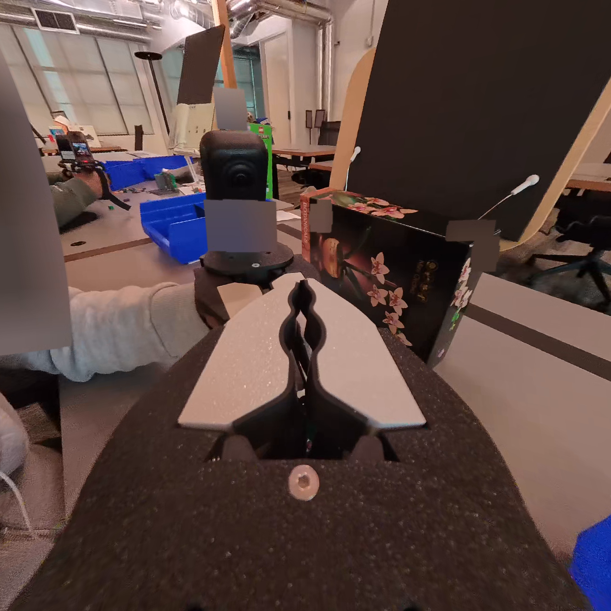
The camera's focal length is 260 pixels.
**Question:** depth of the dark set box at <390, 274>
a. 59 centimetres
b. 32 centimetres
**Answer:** b

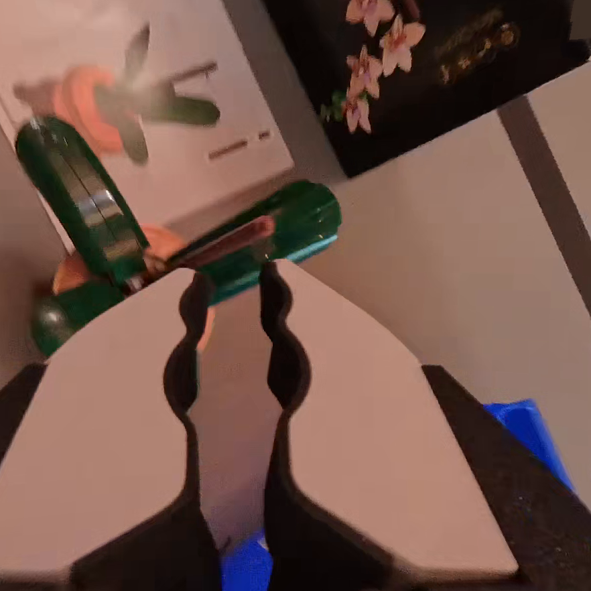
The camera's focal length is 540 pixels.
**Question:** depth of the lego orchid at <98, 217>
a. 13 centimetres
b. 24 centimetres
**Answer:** b

